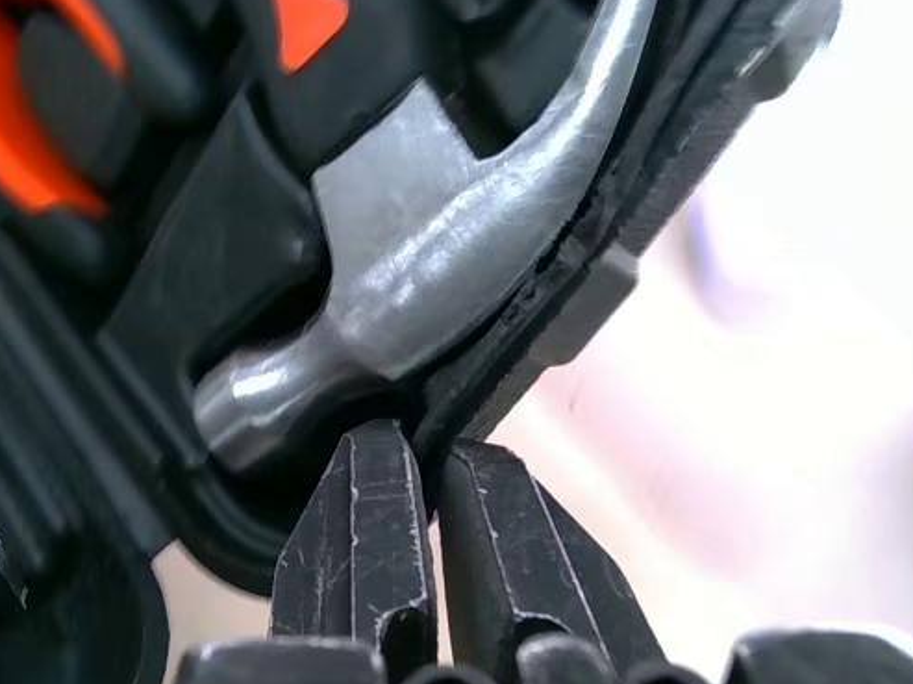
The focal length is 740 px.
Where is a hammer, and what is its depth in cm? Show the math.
Pixel: (436, 269)
Endpoints: (198, 425), (650, 24)
Span in pixels = √((650 − 198)² + (425 − 24)²) = 604 px
Physical span ≈ 8.3 cm
Depth = focal length × physical span ÷ span in pixels = 740 × 8.3 ÷ 604 = 10.2 cm
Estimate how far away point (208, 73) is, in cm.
13.6
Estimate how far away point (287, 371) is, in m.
0.11
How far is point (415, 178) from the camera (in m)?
0.10
